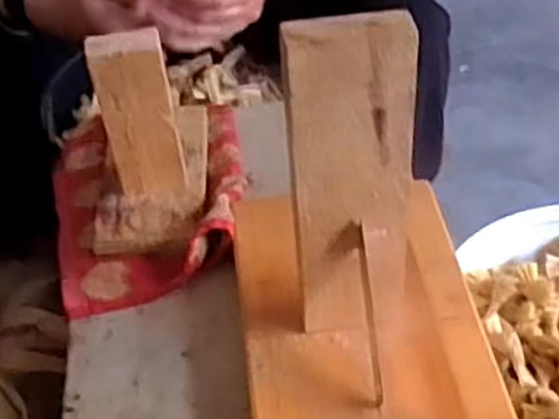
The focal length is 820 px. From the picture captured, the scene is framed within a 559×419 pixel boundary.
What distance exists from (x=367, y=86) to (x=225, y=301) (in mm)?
224

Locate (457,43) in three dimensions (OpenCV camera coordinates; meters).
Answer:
(0.376, -0.343, 1.701)

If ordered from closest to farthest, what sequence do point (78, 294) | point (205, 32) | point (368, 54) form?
point (368, 54) < point (78, 294) < point (205, 32)

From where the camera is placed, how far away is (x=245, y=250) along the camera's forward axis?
540 mm

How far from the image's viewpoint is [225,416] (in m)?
0.473

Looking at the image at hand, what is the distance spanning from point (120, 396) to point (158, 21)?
29.0 cm

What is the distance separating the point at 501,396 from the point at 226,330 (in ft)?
0.594

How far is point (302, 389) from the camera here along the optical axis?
45.2 cm

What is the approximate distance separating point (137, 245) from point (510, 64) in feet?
3.999

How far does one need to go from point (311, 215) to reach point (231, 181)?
20.0 centimetres

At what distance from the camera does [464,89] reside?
60.10 inches

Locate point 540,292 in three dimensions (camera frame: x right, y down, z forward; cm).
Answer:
(22.1, 7.0, 66.9)

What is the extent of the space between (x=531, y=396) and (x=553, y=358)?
5.7cm

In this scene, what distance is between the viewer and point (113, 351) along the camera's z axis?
522 millimetres

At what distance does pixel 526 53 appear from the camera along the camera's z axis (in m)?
1.657

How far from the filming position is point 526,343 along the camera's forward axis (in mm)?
655

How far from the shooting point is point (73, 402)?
1.613 ft

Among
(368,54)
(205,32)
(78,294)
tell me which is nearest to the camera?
(368,54)

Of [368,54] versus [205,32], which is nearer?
[368,54]

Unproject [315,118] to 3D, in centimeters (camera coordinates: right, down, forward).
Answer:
(1.8, -4.0, 37.6)

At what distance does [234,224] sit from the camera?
0.552m
